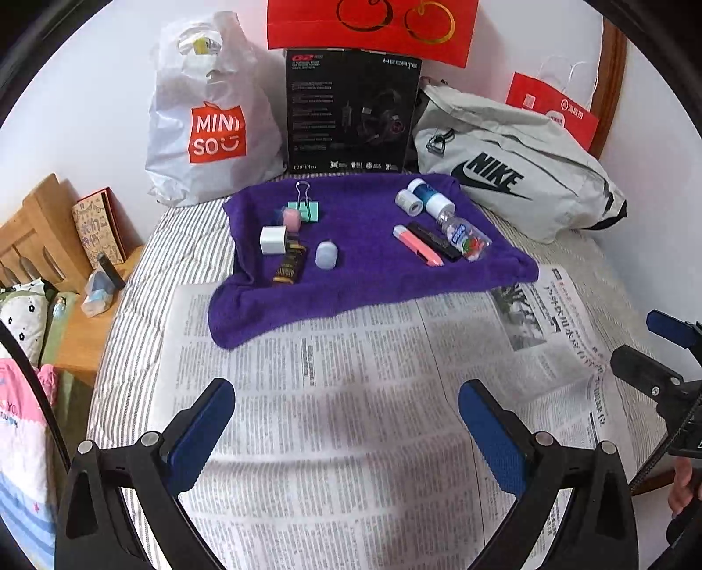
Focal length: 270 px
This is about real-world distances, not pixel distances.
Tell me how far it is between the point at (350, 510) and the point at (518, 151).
51.1 cm
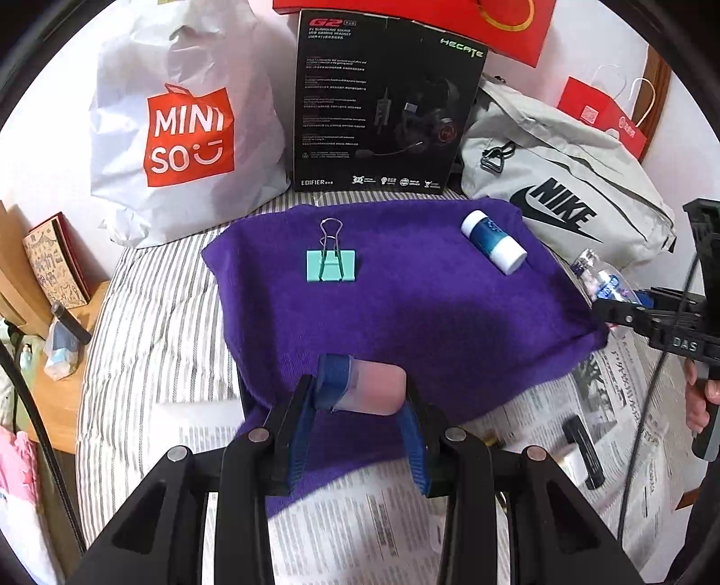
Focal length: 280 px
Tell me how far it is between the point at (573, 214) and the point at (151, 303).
50.2 cm
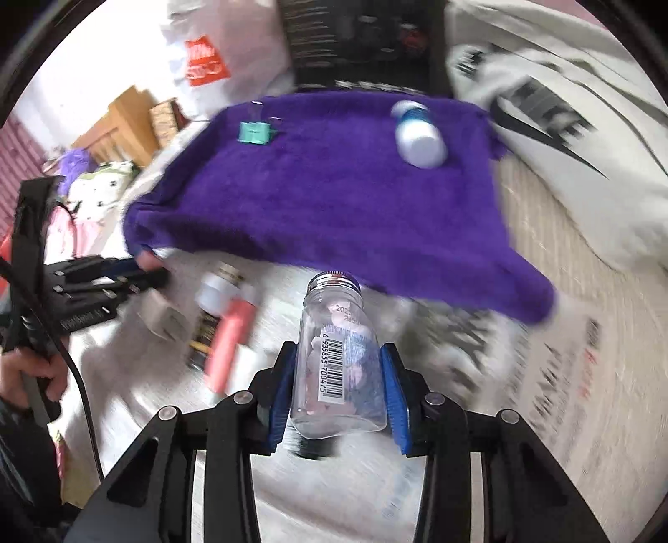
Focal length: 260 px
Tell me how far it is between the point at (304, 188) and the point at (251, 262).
8.0 cm
